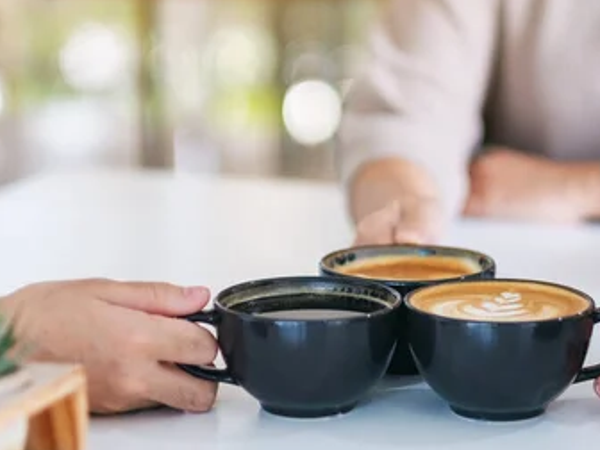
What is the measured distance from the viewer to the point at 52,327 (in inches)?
33.0

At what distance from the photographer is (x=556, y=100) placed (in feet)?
5.75

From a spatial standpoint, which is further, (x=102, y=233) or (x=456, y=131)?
(x=456, y=131)

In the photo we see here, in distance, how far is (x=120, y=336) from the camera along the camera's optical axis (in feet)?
2.74

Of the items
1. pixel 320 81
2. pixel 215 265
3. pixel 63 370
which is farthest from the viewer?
pixel 320 81

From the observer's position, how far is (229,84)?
3.55m

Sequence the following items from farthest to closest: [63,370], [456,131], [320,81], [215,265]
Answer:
1. [320,81]
2. [456,131]
3. [215,265]
4. [63,370]

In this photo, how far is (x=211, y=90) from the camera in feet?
11.7

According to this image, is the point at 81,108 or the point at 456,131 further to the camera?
the point at 81,108

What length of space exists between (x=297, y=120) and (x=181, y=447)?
275cm

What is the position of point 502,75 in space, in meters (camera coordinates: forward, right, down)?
(1.82, 0.28, -0.21)

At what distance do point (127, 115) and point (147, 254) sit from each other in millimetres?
2410

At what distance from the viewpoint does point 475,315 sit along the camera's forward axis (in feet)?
2.72

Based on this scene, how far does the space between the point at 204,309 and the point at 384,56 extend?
3.06ft

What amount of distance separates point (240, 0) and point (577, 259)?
7.72ft

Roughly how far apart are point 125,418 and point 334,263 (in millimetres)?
217

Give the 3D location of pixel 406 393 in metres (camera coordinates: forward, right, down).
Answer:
(0.90, 0.07, 0.12)

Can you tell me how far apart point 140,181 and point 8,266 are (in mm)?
442

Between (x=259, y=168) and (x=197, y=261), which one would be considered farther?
(x=259, y=168)

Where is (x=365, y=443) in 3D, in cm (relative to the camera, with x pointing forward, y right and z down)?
(81, 4, 14)

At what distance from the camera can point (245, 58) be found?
356cm

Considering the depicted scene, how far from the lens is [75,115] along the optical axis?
12.2 ft

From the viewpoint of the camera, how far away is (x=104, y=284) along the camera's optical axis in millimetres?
864
